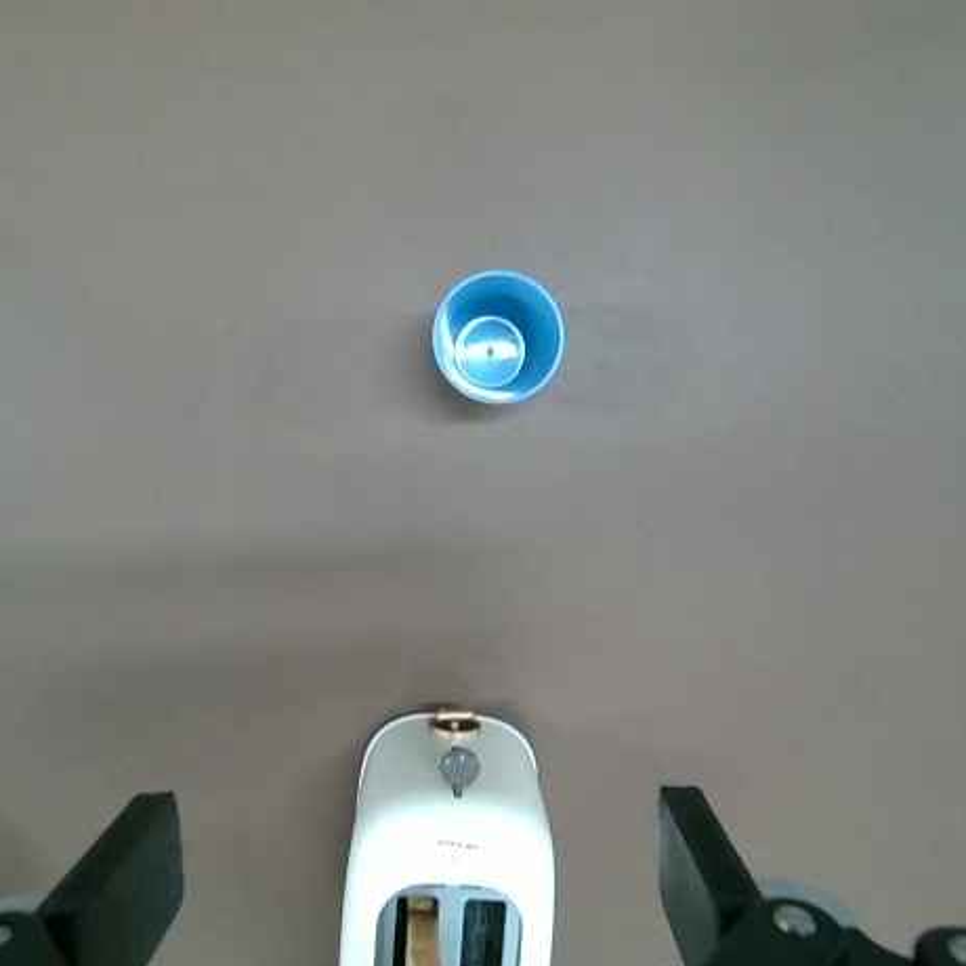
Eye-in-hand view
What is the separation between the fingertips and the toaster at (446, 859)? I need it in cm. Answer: 38.9
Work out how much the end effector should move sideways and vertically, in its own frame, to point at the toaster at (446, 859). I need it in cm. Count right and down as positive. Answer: (-0.4, 20.5)
